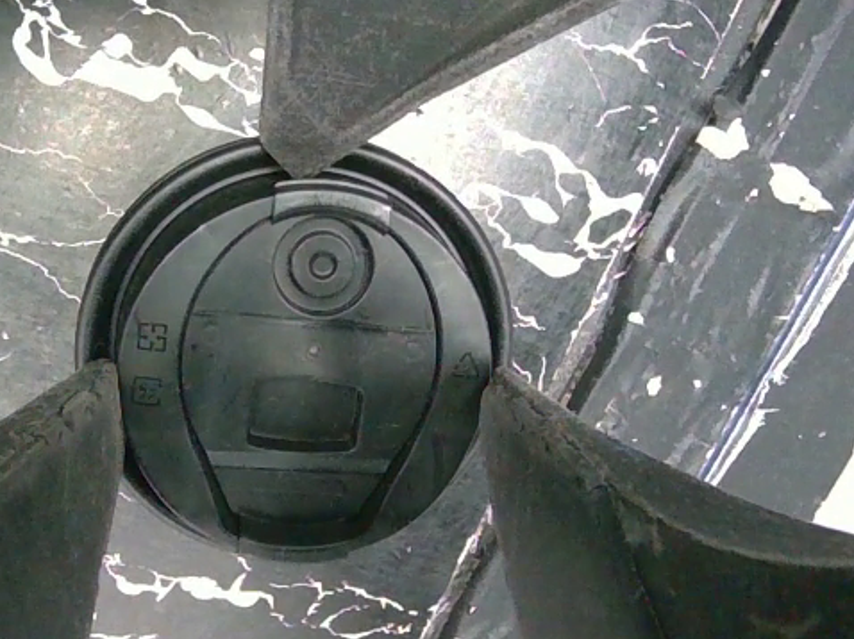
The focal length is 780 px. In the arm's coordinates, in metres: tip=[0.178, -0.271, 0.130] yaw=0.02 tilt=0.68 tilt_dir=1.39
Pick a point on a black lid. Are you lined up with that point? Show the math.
Black lid: pixel (293, 309)
Spot straight below the gripper: (302, 377)
Offset right in the picture ≈ -0.002 m
Offset up in the picture ≈ 0.015 m
Picture right, in the arm's axes = (cos(yaw), sin(yaw)) = (cos(0.02), sin(0.02)) = (1.000, 0.020)
Picture up, in the arm's axes = (-sin(yaw), cos(yaw)) = (-0.020, 1.000)
Move = offset right · picture right + offset up · picture up = -0.002 · (1.000, 0.020) + 0.015 · (-0.020, 1.000) = (-0.002, 0.015) m
Goal = tip + move = (0.178, -0.271) + (-0.002, 0.015) = (0.176, -0.256) m
Distance to move = √((-0.002)² + 0.015²) = 0.015 m
Lined up (within 0.02 m)? 0.015 < 0.02, so yes
